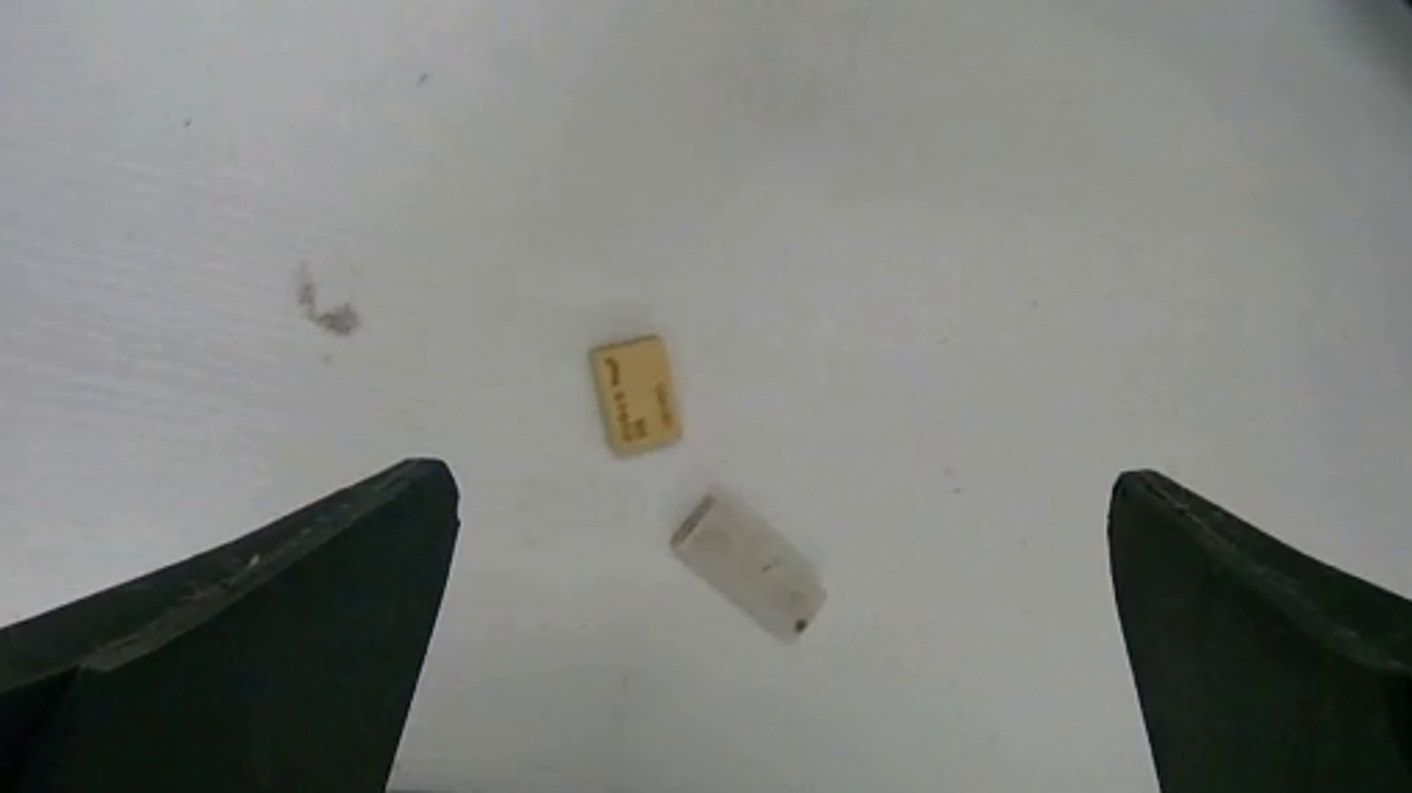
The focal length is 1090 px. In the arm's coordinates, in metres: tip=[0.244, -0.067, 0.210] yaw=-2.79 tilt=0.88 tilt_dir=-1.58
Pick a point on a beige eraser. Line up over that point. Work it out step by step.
Beige eraser: at (633, 372)
Where the gripper would land: (541, 369)
Error right in the image ≈ 0.025 m
Error up in the image ≈ -0.001 m
Image right, in the arm's axes = (cos(yaw), sin(yaw)) = (cos(-2.79), sin(-2.79)) = (-0.939, -0.344)
Image up, in the arm's axes = (-sin(yaw), cos(yaw)) = (0.344, -0.939)
Move = error right * image right + error up * image up = 0.025 * (-0.939, -0.344) + (-0.001) * (0.344, -0.939) = (-0.024, -0.008) m
Goal = tip + move = (0.244, -0.067) + (-0.024, -0.008) = (0.220, -0.075) m
Distance to move = sqrt((-0.024)^2 + (-0.008)^2) = 0.025 m
Lined up already (within 0.02 m)? 0.025 >= 0.02, so no
